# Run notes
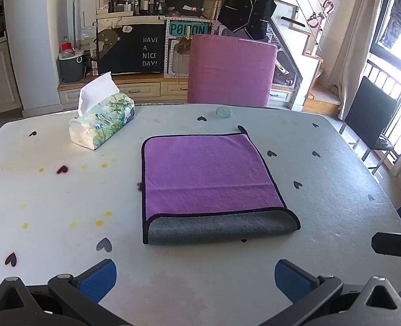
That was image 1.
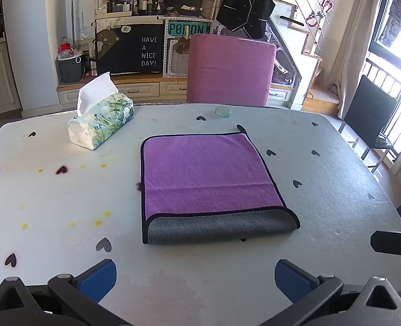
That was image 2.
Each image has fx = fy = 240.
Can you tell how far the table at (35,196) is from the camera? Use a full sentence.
The table at (35,196) appears at a camera distance of 42.1 cm.
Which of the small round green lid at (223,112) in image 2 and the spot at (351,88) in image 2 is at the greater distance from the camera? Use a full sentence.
Of the small round green lid at (223,112) in image 2 and the spot at (351,88) in image 2, the more remote from the camera is the spot at (351,88) in image 2.
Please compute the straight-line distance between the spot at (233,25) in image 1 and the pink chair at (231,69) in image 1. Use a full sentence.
From the spot at (233,25) in image 1 to the pink chair at (231,69) in image 1 it is 41.7 cm.
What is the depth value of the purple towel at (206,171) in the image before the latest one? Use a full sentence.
The scene depth at the purple towel at (206,171) in the image before the latest one is 53.0 cm.
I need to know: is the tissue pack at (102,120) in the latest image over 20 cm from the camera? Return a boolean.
true
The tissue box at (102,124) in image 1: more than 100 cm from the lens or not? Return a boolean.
false
